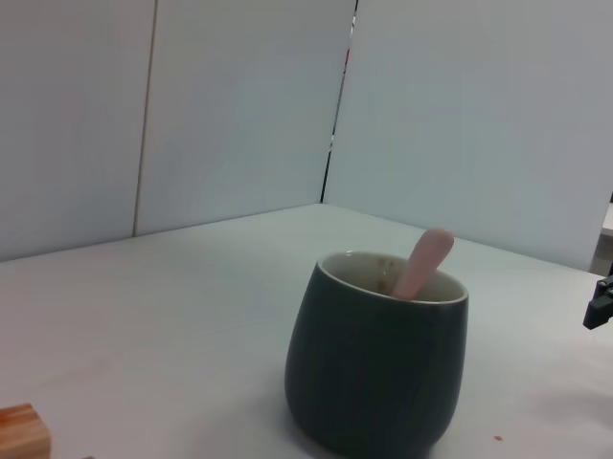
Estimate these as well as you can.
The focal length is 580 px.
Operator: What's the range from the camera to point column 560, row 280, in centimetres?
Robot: approximately 70.7 cm
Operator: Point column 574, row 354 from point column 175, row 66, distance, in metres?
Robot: approximately 0.448 m
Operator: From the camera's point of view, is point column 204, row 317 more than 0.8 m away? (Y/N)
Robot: N
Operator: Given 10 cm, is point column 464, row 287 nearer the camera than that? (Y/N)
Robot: N
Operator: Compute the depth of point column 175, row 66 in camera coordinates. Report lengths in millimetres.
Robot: approximately 584 mm
